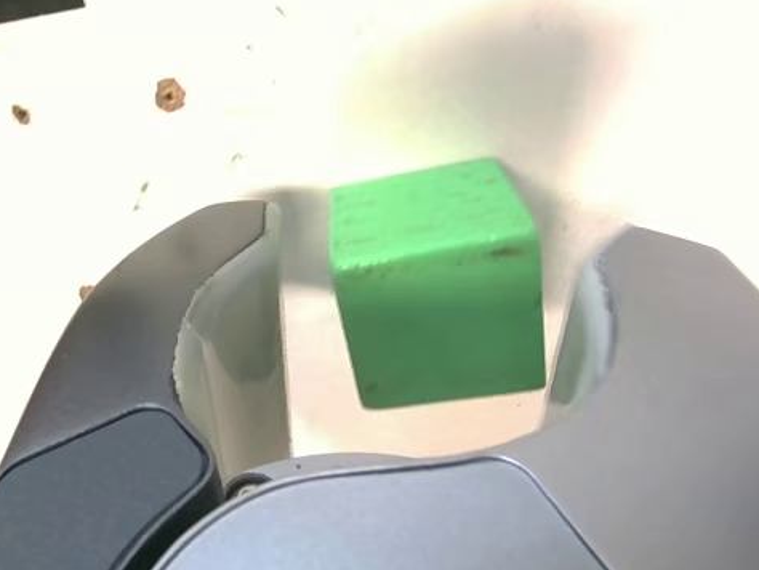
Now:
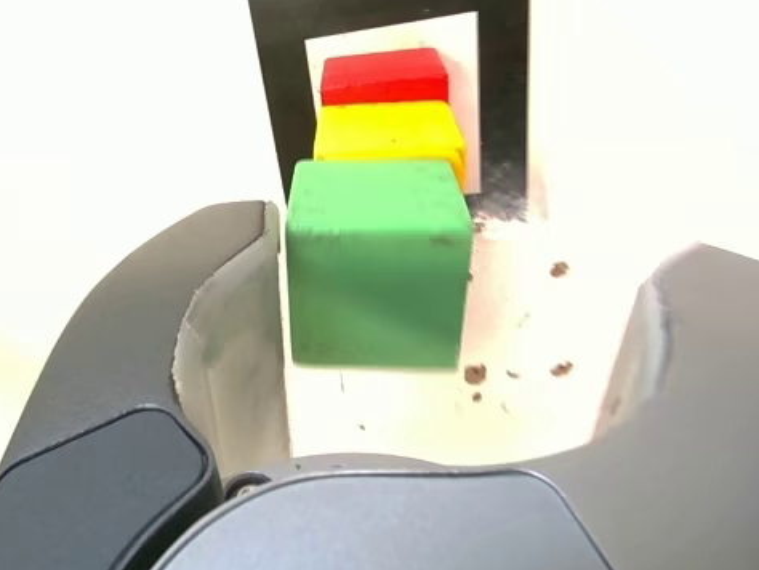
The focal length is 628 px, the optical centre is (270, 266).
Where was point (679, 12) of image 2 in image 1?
out of view
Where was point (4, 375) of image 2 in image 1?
out of view
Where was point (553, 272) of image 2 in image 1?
[161, 101]
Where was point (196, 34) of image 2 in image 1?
out of view
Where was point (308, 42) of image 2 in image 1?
out of view
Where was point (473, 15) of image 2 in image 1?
out of view
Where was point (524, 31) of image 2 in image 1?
out of view
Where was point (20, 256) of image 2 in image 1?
out of view
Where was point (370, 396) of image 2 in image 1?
out of view
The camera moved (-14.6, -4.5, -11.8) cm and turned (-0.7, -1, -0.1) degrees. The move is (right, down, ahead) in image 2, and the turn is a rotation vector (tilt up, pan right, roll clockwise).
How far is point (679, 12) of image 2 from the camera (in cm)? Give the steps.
In image 1: out of view, so can't triangulate
Estimated depth ≈ 21.3 cm
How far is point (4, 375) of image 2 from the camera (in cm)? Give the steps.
In image 1: out of view, so can't triangulate
Estimated depth ≈ 33.3 cm
